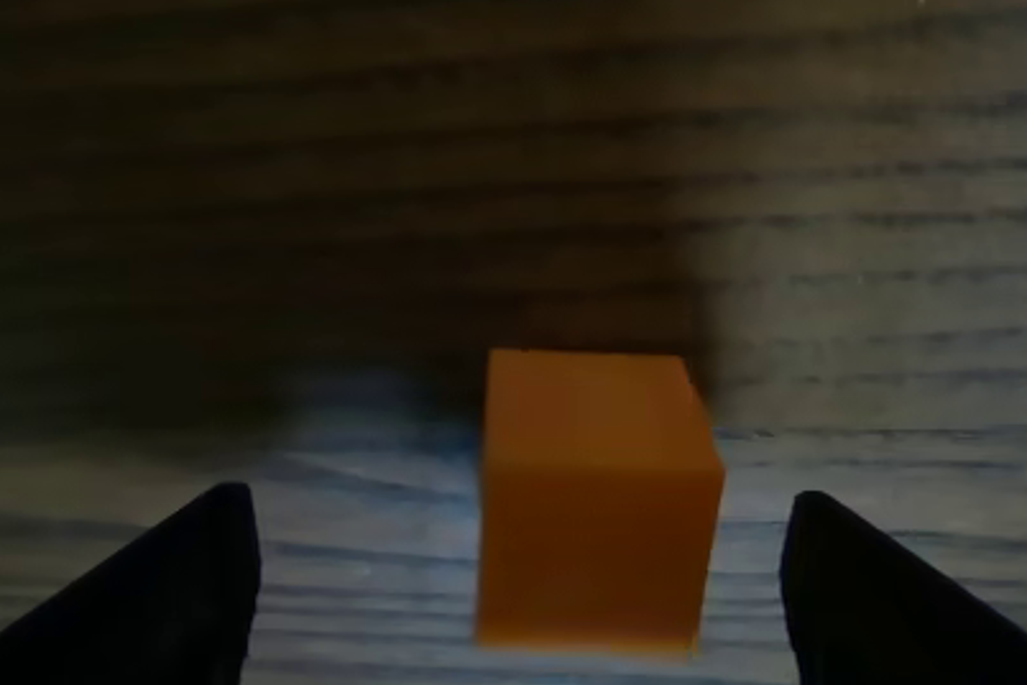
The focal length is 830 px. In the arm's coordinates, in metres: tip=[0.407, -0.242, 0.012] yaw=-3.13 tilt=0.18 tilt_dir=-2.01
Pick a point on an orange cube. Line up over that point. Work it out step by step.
Orange cube: at (593, 502)
Spot straight below the gripper: (512, 541)
Offset right in the picture ≈ 0.008 m
Offset up in the picture ≈ 0.011 m
Picture right, in the arm's axes = (cos(yaw), sin(yaw)) = (cos(-3.13), sin(-3.13)) = (-1.000, -0.012)
Picture up, in the arm's axes = (-sin(yaw), cos(yaw)) = (0.012, -1.000)
Move = offset right · picture right + offset up · picture up = 0.008 · (-1.000, -0.012) + 0.011 · (0.012, -1.000) = (-0.008, -0.011) m
Target = tip + move = (0.407, -0.242) + (-0.008, -0.011) = (0.399, -0.253) m
Distance to move = √((-0.008)² + (-0.011)²) = 0.014 m
Lined up already (within 0.02 m)? 0.014 < 0.02, so yes
